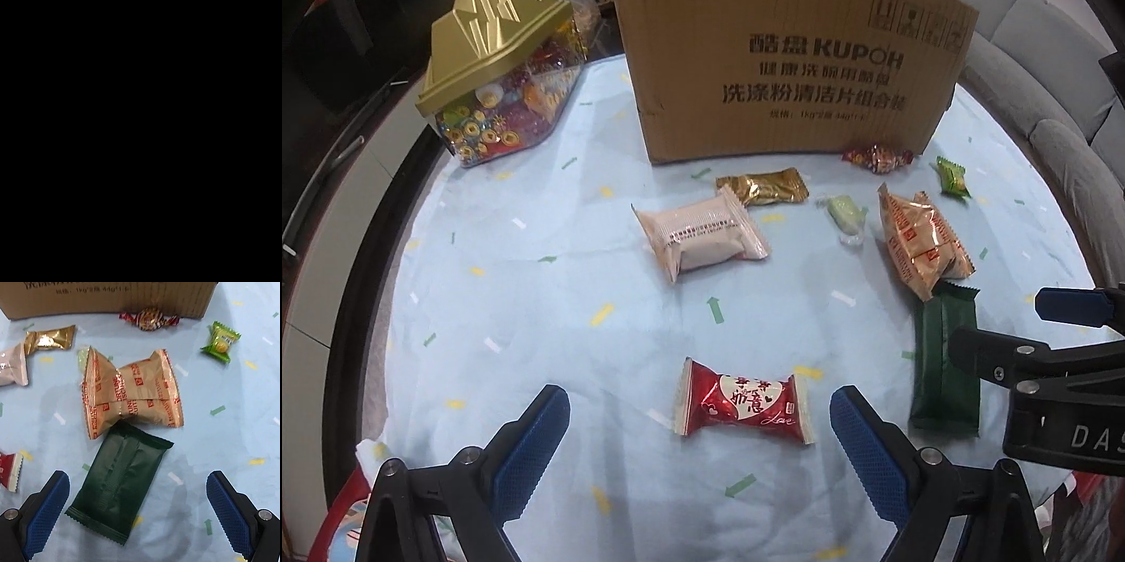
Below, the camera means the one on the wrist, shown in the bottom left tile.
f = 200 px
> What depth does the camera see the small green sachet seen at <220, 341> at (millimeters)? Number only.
171
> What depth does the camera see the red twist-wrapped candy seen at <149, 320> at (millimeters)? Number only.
177
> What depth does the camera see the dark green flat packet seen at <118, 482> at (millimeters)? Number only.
147
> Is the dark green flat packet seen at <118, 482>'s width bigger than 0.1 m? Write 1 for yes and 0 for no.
0
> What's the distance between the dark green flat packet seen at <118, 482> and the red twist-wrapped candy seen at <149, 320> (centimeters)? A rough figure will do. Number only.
15
